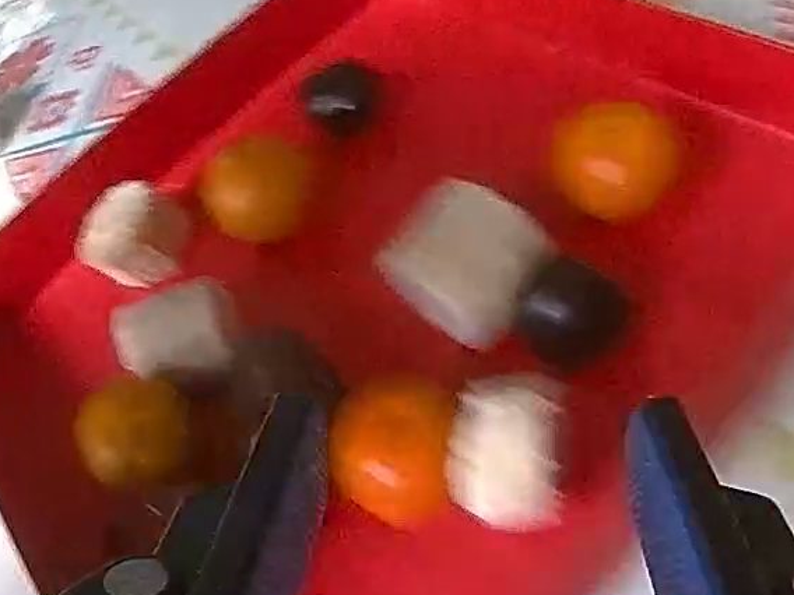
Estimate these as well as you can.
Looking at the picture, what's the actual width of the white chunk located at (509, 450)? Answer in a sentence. I'd estimate 1.0 inches.
